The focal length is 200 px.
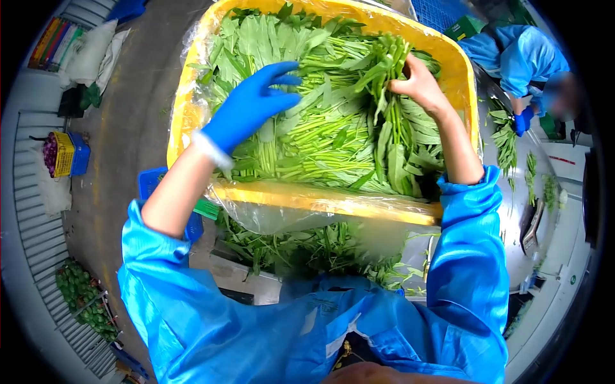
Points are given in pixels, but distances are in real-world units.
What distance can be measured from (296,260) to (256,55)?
53.7 centimetres

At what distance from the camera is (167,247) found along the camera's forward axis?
0.706 feet

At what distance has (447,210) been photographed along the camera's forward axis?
248 millimetres

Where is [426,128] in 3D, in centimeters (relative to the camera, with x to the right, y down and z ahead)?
(29.7, -15.7, 35.6)

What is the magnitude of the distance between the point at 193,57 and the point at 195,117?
0.13 m

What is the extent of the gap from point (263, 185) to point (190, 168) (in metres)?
0.14

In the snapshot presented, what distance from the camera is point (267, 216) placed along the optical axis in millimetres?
291

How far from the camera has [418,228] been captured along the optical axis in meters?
0.34

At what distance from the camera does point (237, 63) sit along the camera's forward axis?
31.0 centimetres

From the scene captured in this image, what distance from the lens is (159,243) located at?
0.683 ft

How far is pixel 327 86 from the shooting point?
14.23 inches

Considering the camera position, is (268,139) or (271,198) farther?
(268,139)

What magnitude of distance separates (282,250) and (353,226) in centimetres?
21.8

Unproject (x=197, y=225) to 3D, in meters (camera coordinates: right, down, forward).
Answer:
(-0.770, 0.218, 1.390)

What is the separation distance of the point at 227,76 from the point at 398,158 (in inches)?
14.91

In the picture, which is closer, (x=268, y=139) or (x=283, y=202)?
(x=283, y=202)

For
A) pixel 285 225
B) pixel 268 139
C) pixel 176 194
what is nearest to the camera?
pixel 176 194

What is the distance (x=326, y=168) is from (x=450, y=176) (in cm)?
24.9

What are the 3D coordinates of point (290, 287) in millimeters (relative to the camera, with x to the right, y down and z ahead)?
(-17, 261, 535)

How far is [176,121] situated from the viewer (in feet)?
0.92

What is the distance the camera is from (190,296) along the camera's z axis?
0.23 metres

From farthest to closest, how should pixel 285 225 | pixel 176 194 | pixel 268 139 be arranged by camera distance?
pixel 268 139 > pixel 285 225 > pixel 176 194
